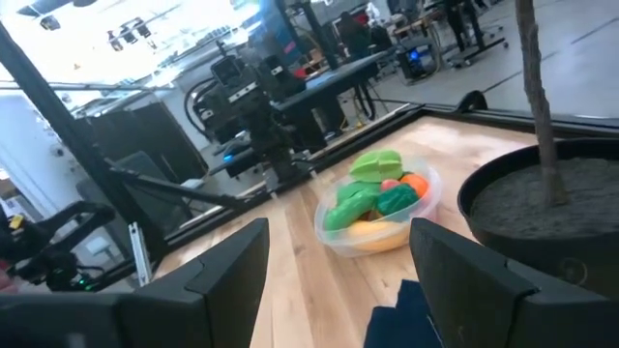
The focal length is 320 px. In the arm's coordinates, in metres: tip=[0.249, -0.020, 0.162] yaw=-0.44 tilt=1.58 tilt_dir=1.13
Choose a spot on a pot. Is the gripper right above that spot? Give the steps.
Pot: pixel (578, 259)
Going straight down, the gripper lands: below the picture
Error right in the picture ≈ 0.107 m
Error up in the picture ≈ 0.052 m
Picture right, in the arm's axes = (cos(yaw), sin(yaw)) = (cos(-0.44), sin(-0.44)) = (0.905, -0.426)
Picture up, in the arm's axes = (-sin(yaw), cos(yaw)) = (0.426, 0.905)
Move = error right * picture right + error up * picture up = 0.107 * (0.905, -0.426) + 0.052 * (0.426, 0.905) = (0.119, 0.001) m
Target = tip + move = (0.249, -0.020) + (0.119, 0.001) = (0.368, -0.019) m
Length of the move = sqrt(0.119^2 + 0.001^2) = 0.119 m
Lined up (within 0.02 m)? 0.119 >= 0.02, so no
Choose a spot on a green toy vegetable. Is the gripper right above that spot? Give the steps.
Green toy vegetable: pixel (398, 197)
Going straight down, the gripper lands: below the picture
Error right in the picture ≈ 0.046 m
Error up in the picture ≈ 0.254 m
Picture right, in the arm's axes = (cos(yaw), sin(yaw)) = (cos(-0.44), sin(-0.44)) = (0.905, -0.426)
Picture up, in the arm's axes = (-sin(yaw), cos(yaw)) = (0.426, 0.905)
Move = error right * picture right + error up * picture up = 0.046 * (0.905, -0.426) + 0.254 * (0.426, 0.905) = (0.150, 0.210) m
Target = tip + move = (0.249, -0.020) + (0.150, 0.210) = (0.399, 0.190) m
Length of the move = sqrt(0.150^2 + 0.210^2) = 0.258 m
Lined up (within 0.02 m)? 0.258 >= 0.02, so no
